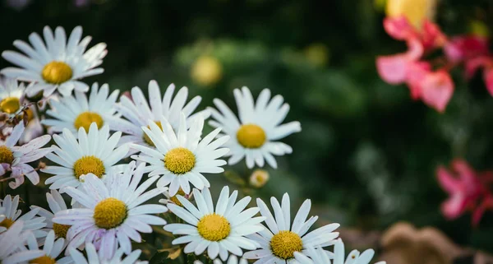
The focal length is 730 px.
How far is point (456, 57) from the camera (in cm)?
54.5
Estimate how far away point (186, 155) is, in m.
0.374
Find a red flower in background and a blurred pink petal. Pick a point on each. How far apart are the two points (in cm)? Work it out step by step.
Red flower in background: at (414, 63), depth ≈ 54.3 cm
Blurred pink petal: at (437, 90), depth ≈ 52.3 cm
Gap across the image ≈ 2.4 cm
Depth gap = 54.3 - 52.3 = 2.0 cm
Distance = √(gap across the image² + depth gap²) = √(2.4² + 2.0²) = 3.1 cm
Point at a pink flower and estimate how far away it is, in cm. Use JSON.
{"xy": [458, 188], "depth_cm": 57.7}
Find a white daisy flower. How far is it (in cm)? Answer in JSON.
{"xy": [112, 211], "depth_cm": 35.4}
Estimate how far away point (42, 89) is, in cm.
40.7
